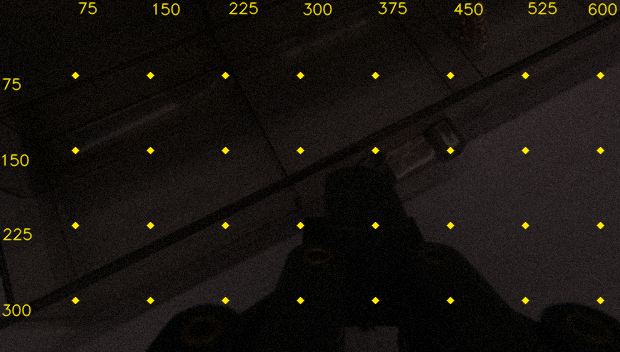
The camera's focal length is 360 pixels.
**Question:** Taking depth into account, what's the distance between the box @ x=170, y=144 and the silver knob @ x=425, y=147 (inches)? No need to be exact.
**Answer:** 4

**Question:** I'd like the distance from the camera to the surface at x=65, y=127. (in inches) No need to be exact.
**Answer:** 5

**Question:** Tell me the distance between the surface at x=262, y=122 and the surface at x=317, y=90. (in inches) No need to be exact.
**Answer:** 1

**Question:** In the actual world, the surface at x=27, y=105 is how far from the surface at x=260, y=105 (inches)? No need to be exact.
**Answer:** 3

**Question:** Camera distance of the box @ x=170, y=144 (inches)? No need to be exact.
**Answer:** 5

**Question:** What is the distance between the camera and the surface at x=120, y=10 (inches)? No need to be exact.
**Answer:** 3

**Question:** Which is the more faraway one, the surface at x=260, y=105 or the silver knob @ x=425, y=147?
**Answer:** surface at x=260, y=105

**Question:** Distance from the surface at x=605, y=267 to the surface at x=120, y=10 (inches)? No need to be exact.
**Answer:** 6

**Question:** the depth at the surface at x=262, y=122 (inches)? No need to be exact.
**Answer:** 5

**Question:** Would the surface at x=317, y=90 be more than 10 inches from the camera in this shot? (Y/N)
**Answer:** N.

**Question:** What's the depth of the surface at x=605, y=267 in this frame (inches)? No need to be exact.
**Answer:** 5

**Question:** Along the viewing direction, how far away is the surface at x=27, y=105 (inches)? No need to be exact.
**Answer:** 4

